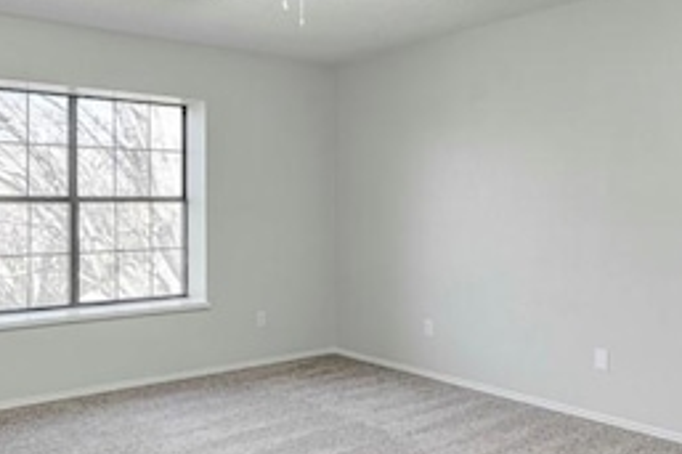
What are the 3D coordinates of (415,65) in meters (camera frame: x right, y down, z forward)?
(0.48, -1.14, 5.11)

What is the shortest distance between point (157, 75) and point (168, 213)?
1.00m

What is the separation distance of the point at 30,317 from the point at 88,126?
1.33 meters

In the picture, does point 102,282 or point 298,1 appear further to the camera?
point 102,282

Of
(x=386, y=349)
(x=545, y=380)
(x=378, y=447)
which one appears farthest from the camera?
(x=386, y=349)

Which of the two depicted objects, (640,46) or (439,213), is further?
(439,213)

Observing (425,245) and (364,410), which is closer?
(364,410)

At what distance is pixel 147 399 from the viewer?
4.25m

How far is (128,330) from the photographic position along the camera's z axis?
4.50 m

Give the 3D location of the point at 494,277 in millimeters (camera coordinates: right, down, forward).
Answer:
(926, 312, 4720)

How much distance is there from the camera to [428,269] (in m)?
5.10

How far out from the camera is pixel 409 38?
16.2ft

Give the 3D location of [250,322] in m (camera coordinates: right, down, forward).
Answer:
(-0.70, 0.70, 5.22)

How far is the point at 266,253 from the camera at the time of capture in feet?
17.4

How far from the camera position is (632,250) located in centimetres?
411

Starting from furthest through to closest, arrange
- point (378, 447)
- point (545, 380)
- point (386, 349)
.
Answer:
point (386, 349)
point (545, 380)
point (378, 447)

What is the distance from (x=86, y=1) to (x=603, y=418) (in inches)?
144

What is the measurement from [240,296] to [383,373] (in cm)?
115

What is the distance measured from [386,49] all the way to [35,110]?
249cm

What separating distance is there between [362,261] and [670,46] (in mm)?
2522

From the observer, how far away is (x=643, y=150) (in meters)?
4.04

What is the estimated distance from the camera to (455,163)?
16.1ft

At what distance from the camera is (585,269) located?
4.30 metres
